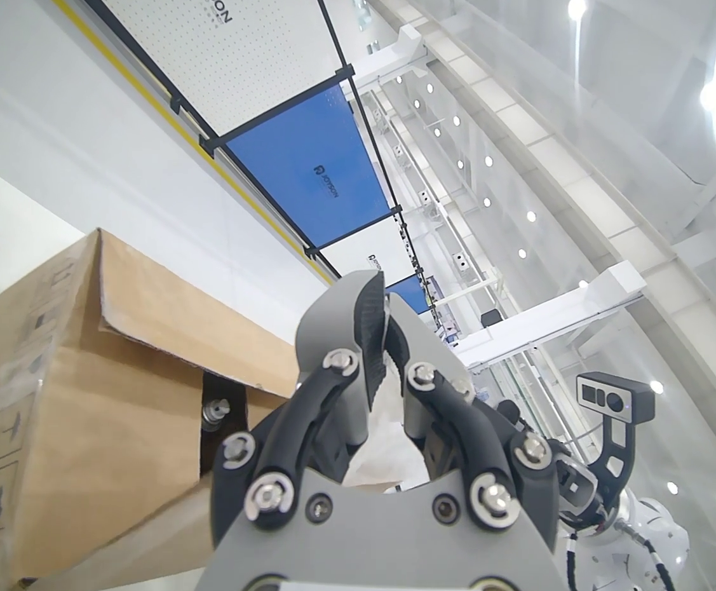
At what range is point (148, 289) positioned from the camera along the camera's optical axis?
261 millimetres

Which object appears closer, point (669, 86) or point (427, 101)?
point (669, 86)

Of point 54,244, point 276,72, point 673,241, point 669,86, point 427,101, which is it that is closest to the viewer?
point 54,244

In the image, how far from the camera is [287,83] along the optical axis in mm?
2040

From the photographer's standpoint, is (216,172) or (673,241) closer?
(216,172)

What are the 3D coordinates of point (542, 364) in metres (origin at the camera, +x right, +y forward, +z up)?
(4.422, 6.905, -1.669)

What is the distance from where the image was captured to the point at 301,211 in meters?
3.04

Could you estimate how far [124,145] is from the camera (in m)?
1.47

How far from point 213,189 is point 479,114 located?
6.62 meters

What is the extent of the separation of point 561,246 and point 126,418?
7.33 meters

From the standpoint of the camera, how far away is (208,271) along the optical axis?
1.70 m

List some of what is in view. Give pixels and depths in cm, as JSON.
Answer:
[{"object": "brown cardboard box", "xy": [91, 366], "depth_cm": 20.5}]

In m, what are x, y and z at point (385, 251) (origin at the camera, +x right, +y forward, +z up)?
(0.365, 3.968, 0.578)

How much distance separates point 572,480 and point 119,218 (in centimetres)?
163.2

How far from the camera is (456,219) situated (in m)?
7.51

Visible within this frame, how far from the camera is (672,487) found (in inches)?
179.85

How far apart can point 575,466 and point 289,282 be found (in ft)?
8.55

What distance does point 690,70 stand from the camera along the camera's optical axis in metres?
2.61
